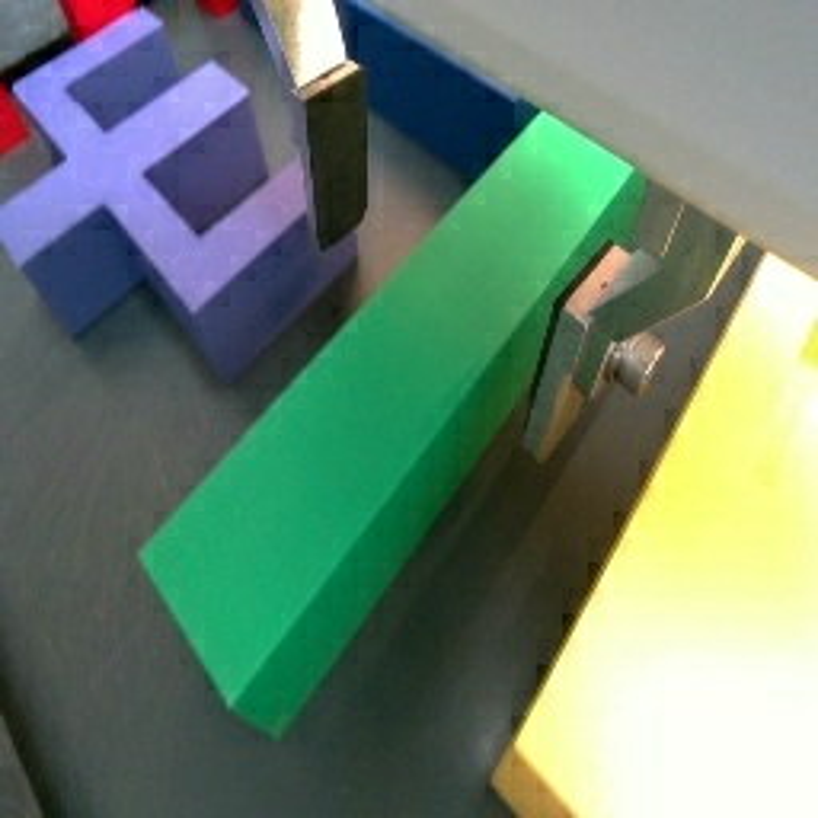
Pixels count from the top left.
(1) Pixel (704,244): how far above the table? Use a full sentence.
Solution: Relative to the table, the height of pixel (704,244) is 3.2 inches.
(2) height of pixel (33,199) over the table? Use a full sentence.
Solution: Pixel (33,199) is 1.2 inches above the table.
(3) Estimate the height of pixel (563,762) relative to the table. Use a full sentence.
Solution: Pixel (563,762) is 2.1 inches above the table.
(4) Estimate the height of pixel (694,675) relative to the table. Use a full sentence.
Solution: Pixel (694,675) is 2.1 inches above the table.
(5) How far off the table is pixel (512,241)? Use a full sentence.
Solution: Measured up from the table, pixel (512,241) is at 1.4 inches.
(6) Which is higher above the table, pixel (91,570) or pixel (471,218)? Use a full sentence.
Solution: Of pixel (91,570) and pixel (471,218), pixel (471,218) is higher.
